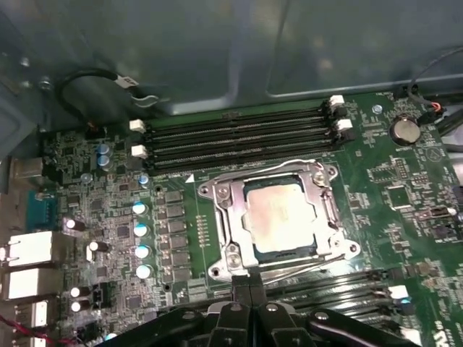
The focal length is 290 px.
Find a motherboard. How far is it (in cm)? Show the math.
Location: (330, 196)
Endpoints: (26, 219), (458, 219)
Span in the image = 458 - 26 = 432 px
Actual span ≈ 29.5 cm
Depth = focal length · actual span / span in the image = 290 · 29.5 / 432 = 19.8 cm
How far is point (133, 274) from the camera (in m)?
0.184
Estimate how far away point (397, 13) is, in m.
0.162
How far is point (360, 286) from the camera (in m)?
0.184
